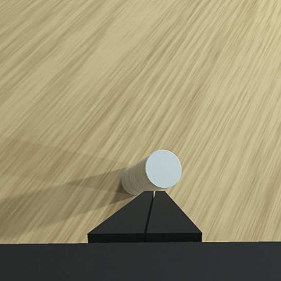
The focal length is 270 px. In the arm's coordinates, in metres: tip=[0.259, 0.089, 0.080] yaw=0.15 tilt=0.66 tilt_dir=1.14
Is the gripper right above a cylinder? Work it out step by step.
Cylinder: pixel (152, 172)
Going straight down, the gripper lands at: (111, 202)
Gap right in the image ≈ 0.016 m
Gap up in the image ≈ 0.020 m
Image right, in the arm's axes = (cos(yaw), sin(yaw)) = (cos(0.15), sin(0.15)) = (0.989, 0.149)
Image up, in the arm's axes = (-sin(yaw), cos(yaw)) = (-0.149, 0.989)
Move = gap right × image right + gap up × image up = 0.016 × (0.989, 0.149) + 0.020 × (-0.149, 0.989) = (0.013, 0.022) m
Target = tip + move = (0.259, 0.089) + (0.013, 0.022) = (0.272, 0.111) m
Length of the move = √(0.013² + 0.022²) = 0.026 m
Lined up (within 0.02 m)? 0.026 ≥ 0.02, so no
